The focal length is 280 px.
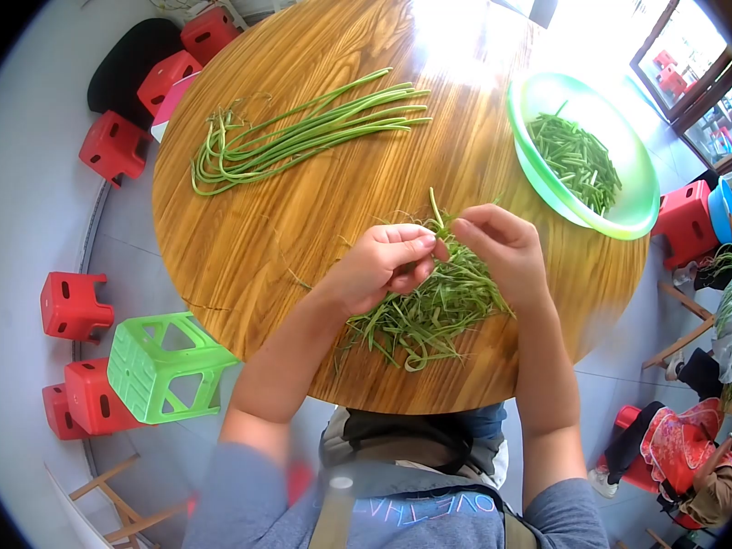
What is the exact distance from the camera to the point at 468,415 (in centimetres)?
41.1

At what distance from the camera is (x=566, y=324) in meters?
0.313

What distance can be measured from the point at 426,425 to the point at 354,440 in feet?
0.415

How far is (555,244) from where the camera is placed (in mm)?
337

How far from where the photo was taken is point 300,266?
363 mm

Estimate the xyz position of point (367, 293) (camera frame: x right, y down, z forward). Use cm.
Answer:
(0.1, 1.6, 24.5)

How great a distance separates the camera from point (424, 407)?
1.046 feet

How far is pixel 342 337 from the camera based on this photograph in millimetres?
340

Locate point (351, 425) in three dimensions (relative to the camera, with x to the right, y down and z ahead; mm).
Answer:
(-27, 270, 450)

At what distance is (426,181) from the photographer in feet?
1.204

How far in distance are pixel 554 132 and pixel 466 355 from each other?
0.389 meters

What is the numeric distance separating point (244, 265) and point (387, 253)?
230mm

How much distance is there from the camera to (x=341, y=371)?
33.6 cm

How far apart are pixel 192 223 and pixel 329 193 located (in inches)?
9.12

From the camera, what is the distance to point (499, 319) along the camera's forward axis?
327mm

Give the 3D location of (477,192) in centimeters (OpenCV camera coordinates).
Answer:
(15.6, -11.6, 35.9)

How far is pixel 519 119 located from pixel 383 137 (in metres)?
0.200
